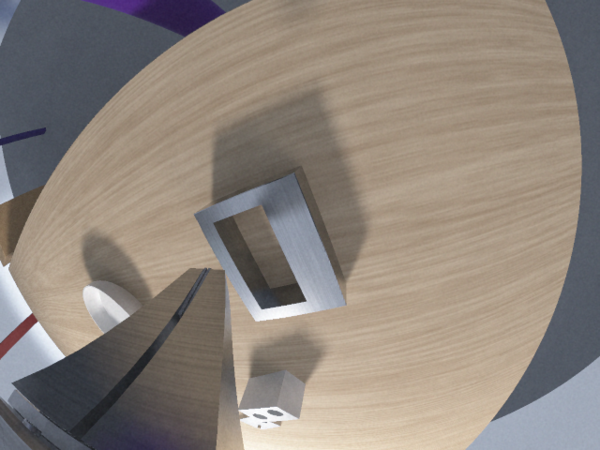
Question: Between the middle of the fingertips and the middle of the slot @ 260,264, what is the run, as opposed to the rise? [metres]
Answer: ~0.021 metres.

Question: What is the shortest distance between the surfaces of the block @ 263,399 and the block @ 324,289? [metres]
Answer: ~0.106 metres.

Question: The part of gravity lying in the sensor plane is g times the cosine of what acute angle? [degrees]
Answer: ~65°.

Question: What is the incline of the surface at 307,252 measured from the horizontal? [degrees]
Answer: ~0°.

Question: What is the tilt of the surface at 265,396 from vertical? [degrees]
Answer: ~0°.

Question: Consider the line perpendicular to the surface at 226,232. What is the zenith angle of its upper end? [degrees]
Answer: ~90°.

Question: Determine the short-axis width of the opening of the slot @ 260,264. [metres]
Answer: ~0.036 metres.

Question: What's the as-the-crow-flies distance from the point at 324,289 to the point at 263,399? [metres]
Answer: ~0.168 metres.

